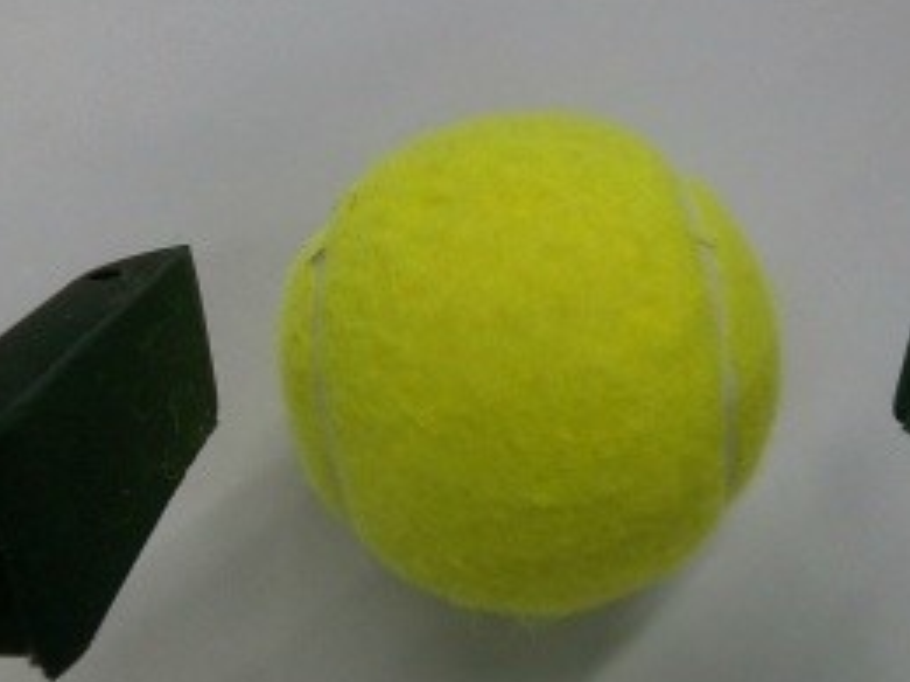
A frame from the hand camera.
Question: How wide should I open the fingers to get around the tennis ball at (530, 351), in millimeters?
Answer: Around 52mm

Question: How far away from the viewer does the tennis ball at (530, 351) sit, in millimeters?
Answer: Around 70mm

